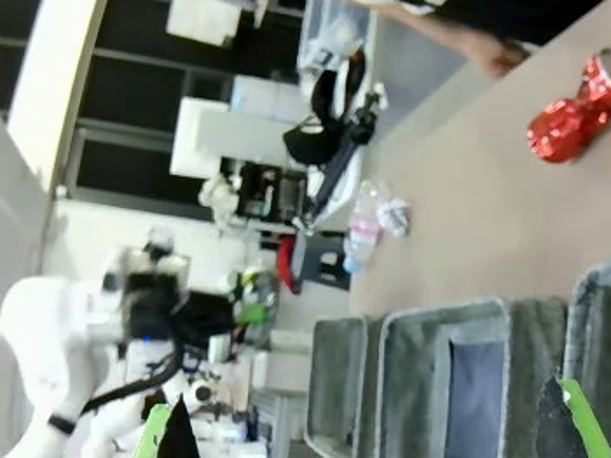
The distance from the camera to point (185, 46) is 568cm.
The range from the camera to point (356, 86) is 177cm.
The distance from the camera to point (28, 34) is 516cm.
